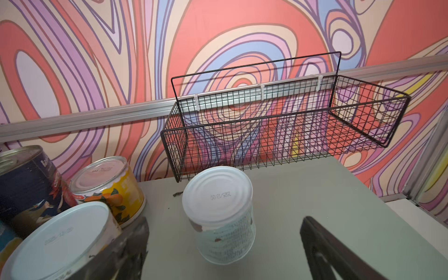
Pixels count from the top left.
**Question:** What would you say the width of the pale teal white-lidded can is (cm)? Roughly is fine. Digits only.
**Answer:** 6

**Question:** From where this photo was taken, how far away is the pale teal white-lidded can (cm)? Roughly is fine. Digits only.
**Answer:** 14

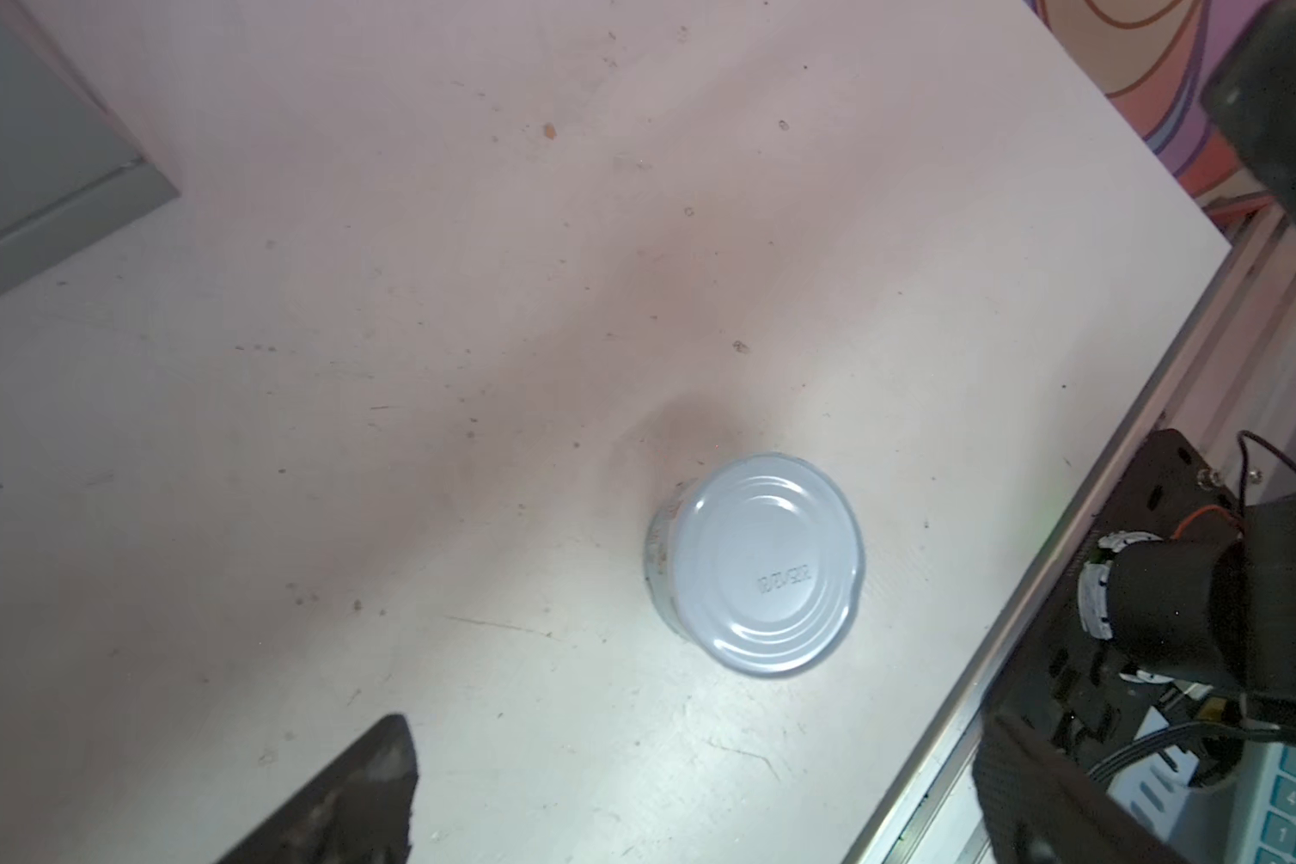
**Question:** What would you say the width of the plain white lid is (cm)? Roughly is fine. Digits only.
**Answer:** 7

**Question:** From where this photo was taken, how far away is the plain white lid (cm)? Roughly is fine. Digits only.
**Answer:** 21

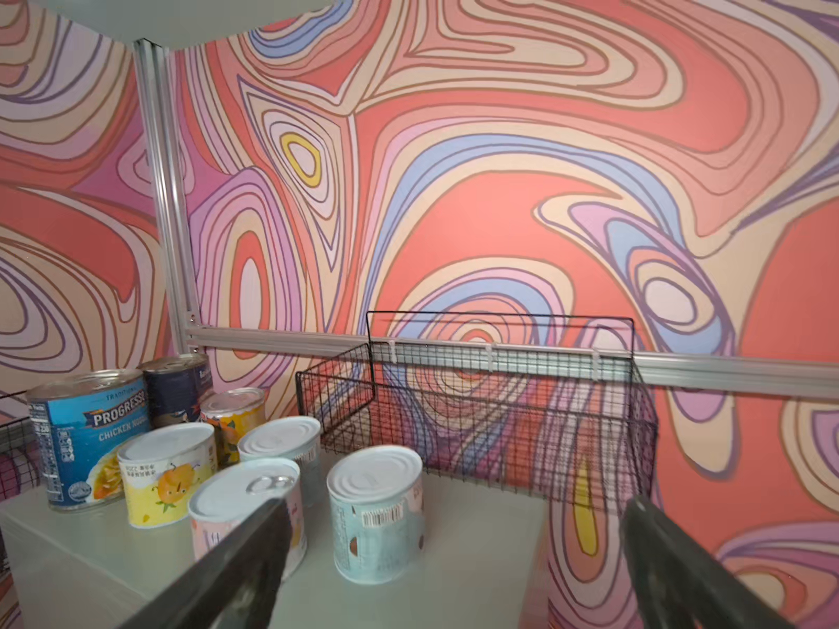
**Question:** What would you say the width of the pale teal can seen at (377, 518) is (cm)? Roughly is fine. Digits only.
**Answer:** 7

**Question:** From where this photo was taken, how far away is the Progresso chicken noodle can seen at (89, 435) (cm)? Roughly is fine. Digits only.
**Answer:** 35

